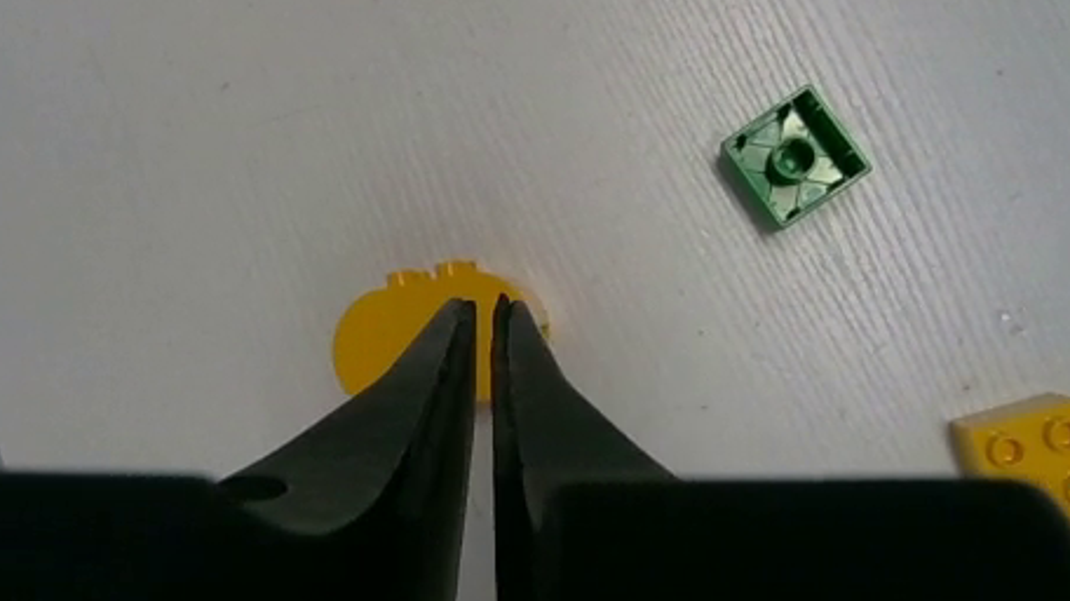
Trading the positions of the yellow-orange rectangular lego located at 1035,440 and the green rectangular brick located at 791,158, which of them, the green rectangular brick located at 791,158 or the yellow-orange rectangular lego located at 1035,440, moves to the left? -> the yellow-orange rectangular lego
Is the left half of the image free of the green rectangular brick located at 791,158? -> yes
